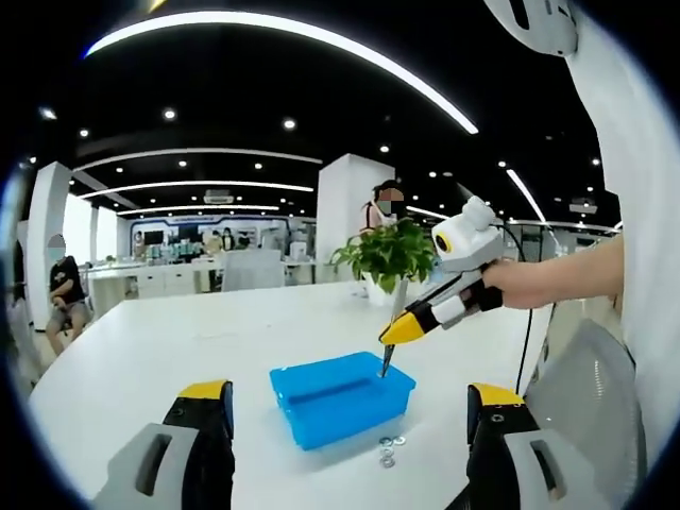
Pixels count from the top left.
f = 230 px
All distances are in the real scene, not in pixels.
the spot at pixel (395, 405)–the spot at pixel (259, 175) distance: 5056 mm
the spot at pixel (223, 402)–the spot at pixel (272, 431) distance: 211 mm
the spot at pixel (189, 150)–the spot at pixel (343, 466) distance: 4303 mm
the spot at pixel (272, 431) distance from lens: 224 mm
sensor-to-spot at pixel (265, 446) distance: 196 mm
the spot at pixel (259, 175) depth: 4211 mm
